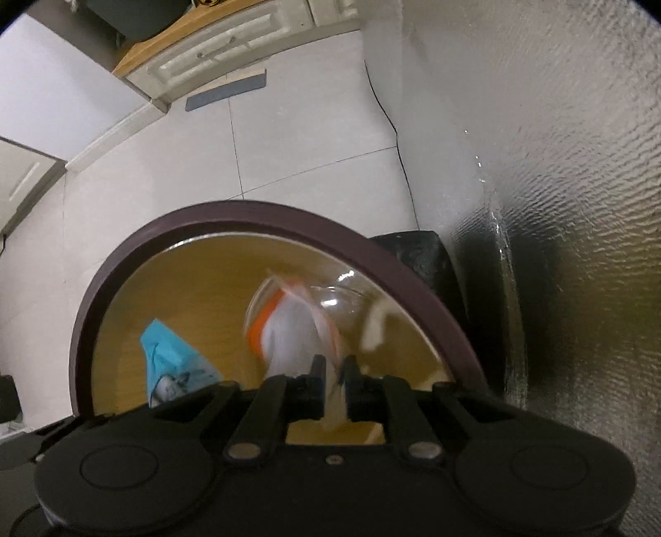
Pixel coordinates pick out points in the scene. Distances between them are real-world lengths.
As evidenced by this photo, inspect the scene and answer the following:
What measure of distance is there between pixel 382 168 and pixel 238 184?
33.3 cm

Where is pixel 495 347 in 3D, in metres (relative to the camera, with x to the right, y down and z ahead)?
(0.173, 0.065, 0.300)

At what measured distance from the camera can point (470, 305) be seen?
0.37 meters

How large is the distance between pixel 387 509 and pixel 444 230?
0.42 m

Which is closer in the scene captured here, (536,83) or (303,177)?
(536,83)

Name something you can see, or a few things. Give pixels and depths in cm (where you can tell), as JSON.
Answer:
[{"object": "blue wrapper", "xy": [173, 364], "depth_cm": 12.6}, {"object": "thin black cable", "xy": [392, 124]}]

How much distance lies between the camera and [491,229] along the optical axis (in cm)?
25.5

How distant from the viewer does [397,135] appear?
56.7 cm

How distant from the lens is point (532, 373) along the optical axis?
21.8cm

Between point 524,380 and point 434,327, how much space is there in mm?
205

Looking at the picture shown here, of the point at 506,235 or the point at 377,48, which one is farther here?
the point at 377,48

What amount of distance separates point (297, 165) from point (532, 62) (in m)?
0.59

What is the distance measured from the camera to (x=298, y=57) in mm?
649

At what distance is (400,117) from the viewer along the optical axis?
1.558 ft

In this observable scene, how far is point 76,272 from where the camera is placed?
2.499 ft

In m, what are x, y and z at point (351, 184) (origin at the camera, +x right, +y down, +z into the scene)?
(0.030, -0.217, 0.625)

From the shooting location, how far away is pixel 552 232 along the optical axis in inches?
6.16

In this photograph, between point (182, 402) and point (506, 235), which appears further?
point (506, 235)
